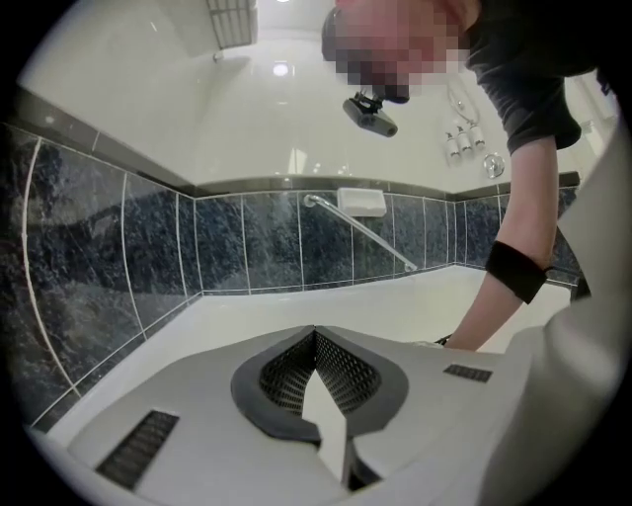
How far off is pixel 277,295 from whoever took this picture (mm)? Return JSON. -> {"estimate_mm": 612}
Estimate depth: pixel 192,138. I need it in mm. Return JSON. -> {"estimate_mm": 457}
quick check: pixel 444,240 or pixel 340,128 closer to cam? Return JSON. -> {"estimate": "pixel 340,128"}
How far off is pixel 204,184 from whoever took this picture (mm)? Return JSON. -> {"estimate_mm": 523}
